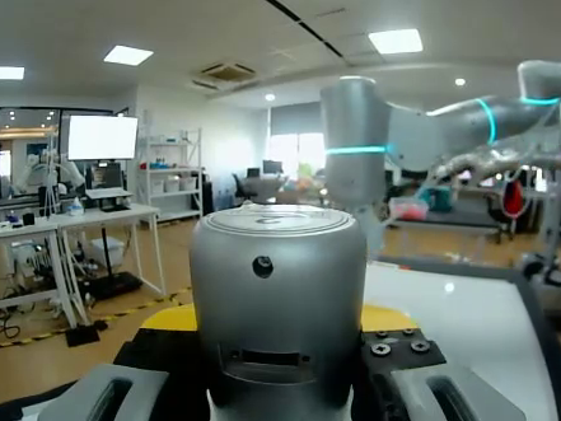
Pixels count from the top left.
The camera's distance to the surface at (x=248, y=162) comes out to 20 ft.
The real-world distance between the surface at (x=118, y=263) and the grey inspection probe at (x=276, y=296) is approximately 10 ft.
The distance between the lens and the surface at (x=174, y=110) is 15 ft.
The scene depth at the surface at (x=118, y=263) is 8 ft.
